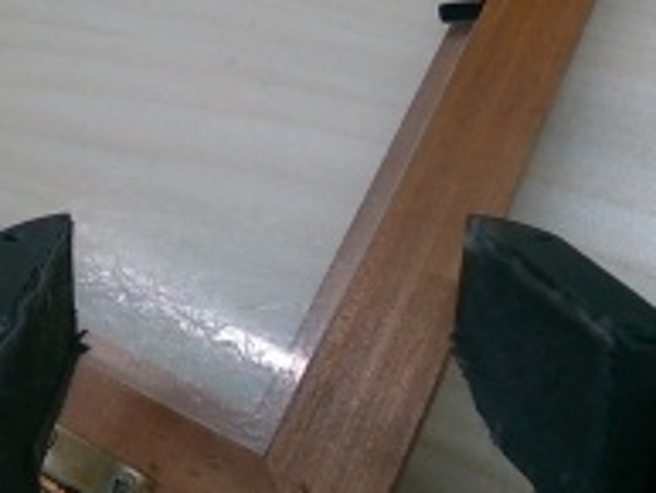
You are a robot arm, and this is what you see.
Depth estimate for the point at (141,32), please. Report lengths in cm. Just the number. 19.5
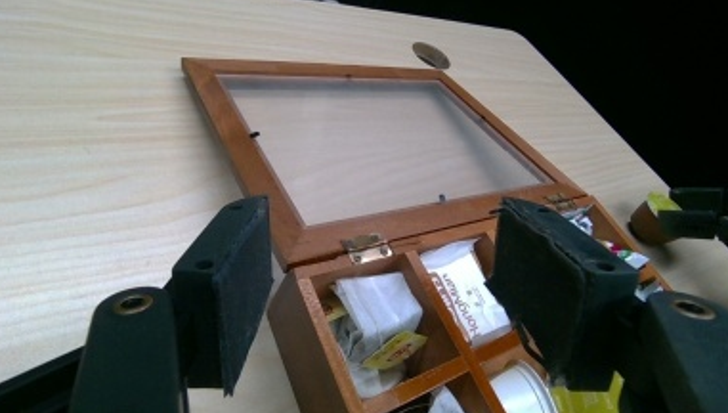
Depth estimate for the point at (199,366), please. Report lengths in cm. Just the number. 7.3
